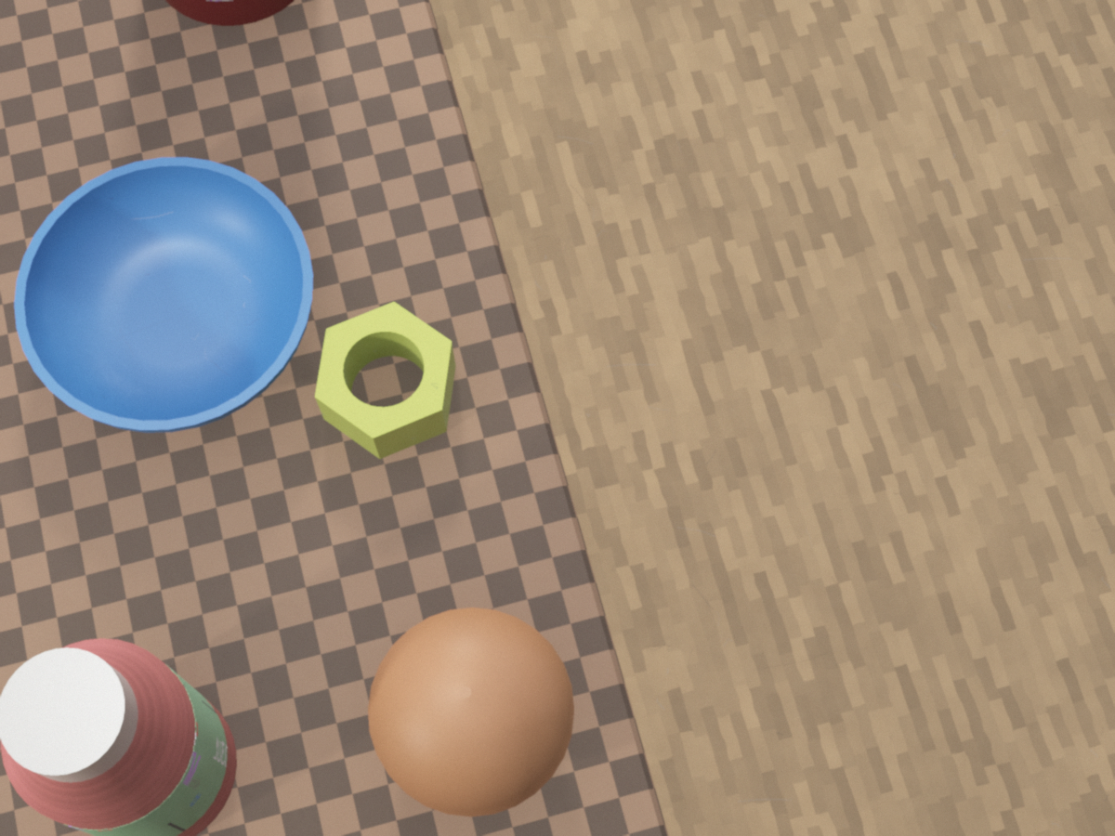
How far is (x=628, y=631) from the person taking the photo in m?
1.172

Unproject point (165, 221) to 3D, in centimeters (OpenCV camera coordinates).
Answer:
(-12.5, -6.3, 53.3)

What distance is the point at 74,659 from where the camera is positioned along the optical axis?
1.301 ft

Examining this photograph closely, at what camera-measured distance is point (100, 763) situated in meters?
0.392

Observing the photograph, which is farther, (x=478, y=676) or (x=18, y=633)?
(x=18, y=633)

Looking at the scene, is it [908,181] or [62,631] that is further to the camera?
[908,181]

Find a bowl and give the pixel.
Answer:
(163, 294)

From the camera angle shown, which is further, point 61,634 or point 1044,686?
point 1044,686

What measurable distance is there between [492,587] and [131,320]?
144mm

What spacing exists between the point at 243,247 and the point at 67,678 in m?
0.180

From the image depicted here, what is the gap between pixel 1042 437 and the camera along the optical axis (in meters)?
1.218

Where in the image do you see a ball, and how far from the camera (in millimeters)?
(471, 711), 431 millimeters

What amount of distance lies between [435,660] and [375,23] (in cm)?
23.8

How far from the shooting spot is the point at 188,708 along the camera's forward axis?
42.5cm

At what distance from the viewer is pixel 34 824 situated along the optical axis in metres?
0.478

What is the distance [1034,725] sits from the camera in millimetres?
1148

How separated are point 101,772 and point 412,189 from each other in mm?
225

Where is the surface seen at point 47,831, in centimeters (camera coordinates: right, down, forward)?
(-14.6, 11.9, 47.7)

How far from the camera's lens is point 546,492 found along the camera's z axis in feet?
1.673
